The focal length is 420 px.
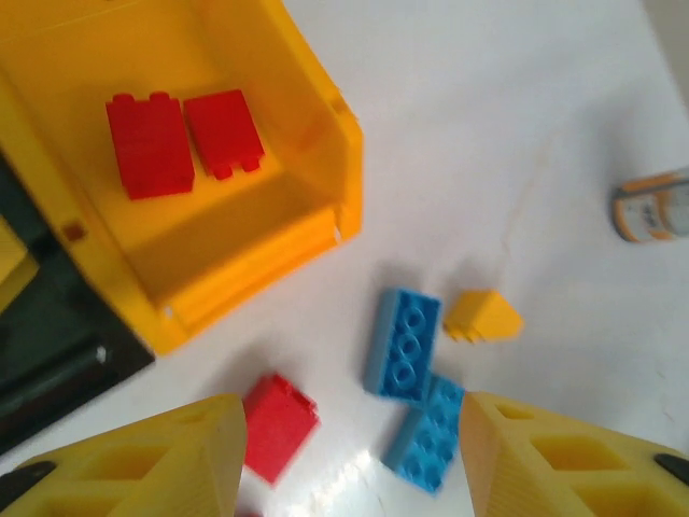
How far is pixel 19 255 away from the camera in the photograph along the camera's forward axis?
16.8cm

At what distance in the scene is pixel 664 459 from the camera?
6.2cm

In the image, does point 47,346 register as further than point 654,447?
Yes

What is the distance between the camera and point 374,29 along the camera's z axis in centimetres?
28.4

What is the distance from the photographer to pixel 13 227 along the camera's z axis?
5.27 inches

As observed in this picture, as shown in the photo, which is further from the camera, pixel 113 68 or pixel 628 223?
pixel 628 223

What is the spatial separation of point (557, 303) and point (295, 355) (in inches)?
8.17

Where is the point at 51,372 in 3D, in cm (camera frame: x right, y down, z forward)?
(-11.4, 4.4, 16.3)

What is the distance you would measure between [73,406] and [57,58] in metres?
0.166

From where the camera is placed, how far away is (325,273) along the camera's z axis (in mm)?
255

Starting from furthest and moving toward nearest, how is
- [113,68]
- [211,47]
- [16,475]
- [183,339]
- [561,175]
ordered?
[561,175] > [211,47] > [113,68] > [183,339] > [16,475]

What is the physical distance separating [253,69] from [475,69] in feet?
0.592

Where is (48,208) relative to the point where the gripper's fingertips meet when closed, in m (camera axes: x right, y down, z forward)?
(-0.098, -0.051, 0.043)

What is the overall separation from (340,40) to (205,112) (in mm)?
112

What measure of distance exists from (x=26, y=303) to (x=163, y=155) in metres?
0.094

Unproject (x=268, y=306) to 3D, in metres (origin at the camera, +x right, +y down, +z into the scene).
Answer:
(-0.043, 0.028, 0.241)

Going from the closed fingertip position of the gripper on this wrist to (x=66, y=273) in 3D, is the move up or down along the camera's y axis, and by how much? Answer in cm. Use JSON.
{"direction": "up", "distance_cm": 3.0}

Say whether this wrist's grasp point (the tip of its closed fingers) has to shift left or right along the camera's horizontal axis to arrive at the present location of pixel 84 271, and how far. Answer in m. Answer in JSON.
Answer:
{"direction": "left", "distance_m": 0.088}

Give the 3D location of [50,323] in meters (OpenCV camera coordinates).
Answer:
(-0.139, 0.031, 0.198)

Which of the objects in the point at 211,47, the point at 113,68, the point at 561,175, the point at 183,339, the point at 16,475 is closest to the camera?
the point at 16,475

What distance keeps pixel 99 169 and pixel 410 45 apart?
8.48 inches

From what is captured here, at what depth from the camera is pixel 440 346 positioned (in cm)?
28.0

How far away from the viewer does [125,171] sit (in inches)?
7.49

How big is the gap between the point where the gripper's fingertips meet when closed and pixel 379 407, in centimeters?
17.7

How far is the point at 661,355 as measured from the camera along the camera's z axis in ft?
1.187

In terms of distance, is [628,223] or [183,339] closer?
[183,339]

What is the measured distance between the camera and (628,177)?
36.7cm
